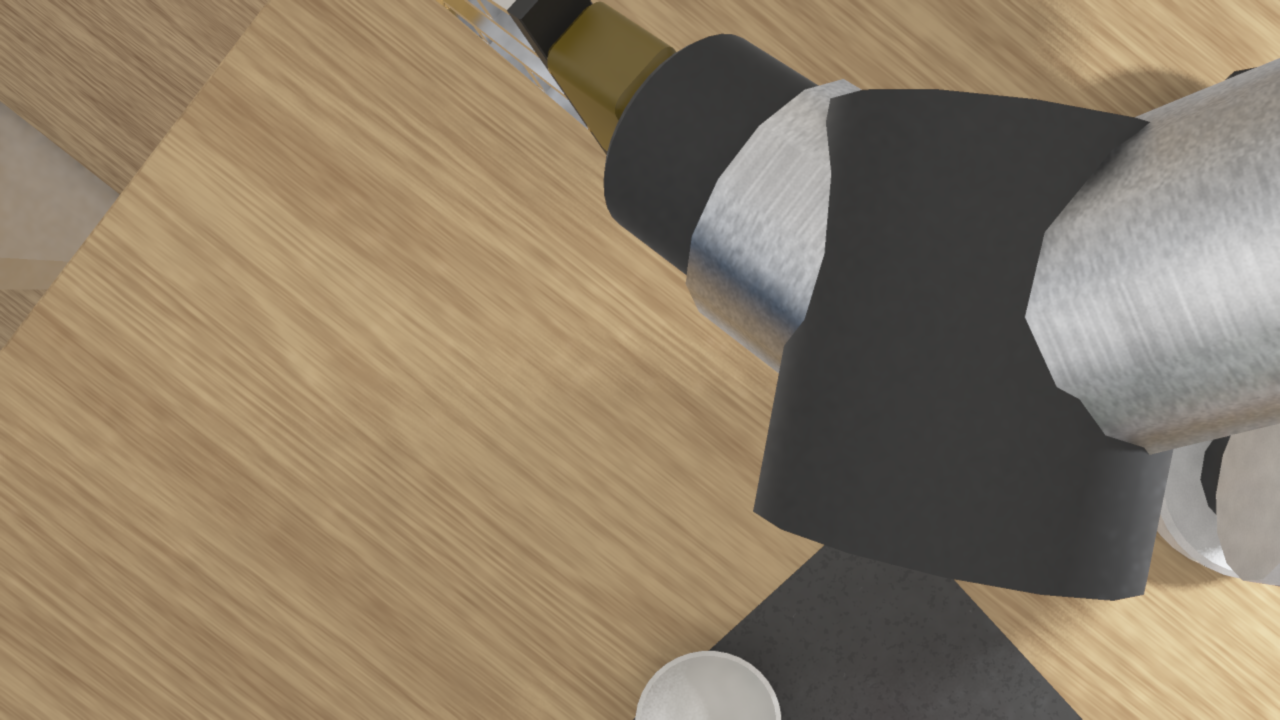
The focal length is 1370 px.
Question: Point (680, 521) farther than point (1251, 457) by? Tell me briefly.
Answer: My estimate is 13.3 centimetres.

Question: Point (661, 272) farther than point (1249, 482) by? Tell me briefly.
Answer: My estimate is 12.8 centimetres.

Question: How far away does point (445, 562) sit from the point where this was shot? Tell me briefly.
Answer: The depth is 83.8 centimetres.

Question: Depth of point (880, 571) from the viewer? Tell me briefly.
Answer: Around 83.6 centimetres.

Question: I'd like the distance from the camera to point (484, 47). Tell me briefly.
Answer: Estimated at 82.3 centimetres.

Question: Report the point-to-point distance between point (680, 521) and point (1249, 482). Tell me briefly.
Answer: 32.0 centimetres

